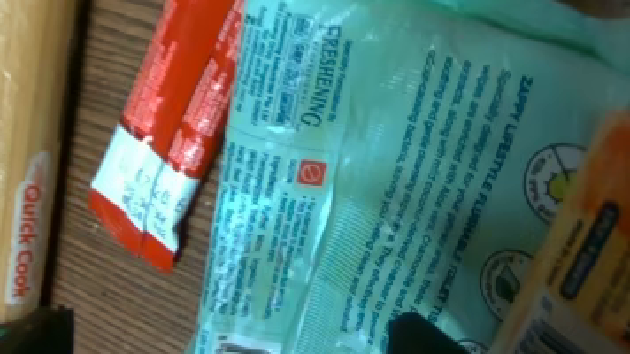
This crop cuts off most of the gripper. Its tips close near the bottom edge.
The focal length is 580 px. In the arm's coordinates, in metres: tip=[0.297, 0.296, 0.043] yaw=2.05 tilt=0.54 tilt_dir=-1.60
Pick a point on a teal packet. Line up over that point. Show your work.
Teal packet: pixel (432, 85)
Going straight down, the gripper lands at: (297, 273)
Gap right in the picture ≈ 0.026 m
Gap up in the picture ≈ 0.041 m
Picture right, in the arm's axes = (cos(yaw), sin(yaw)) = (cos(2.05), sin(2.05)) = (-0.461, 0.887)
Picture up, in the arm's axes = (-sin(yaw), cos(yaw)) = (-0.887, -0.461)
Move = gap right · picture right + gap up · picture up = 0.026 · (-0.461, 0.887) + 0.041 · (-0.887, -0.461) = (-0.048, 0.004) m
New position = tip + move = (0.297, 0.296) + (-0.048, 0.004) = (0.249, 0.300) m
Distance to move = √((-0.048)² + 0.004²) = 0.048 m
Already lined up (within 0.02 m)? 0.048 ≥ 0.02, so no
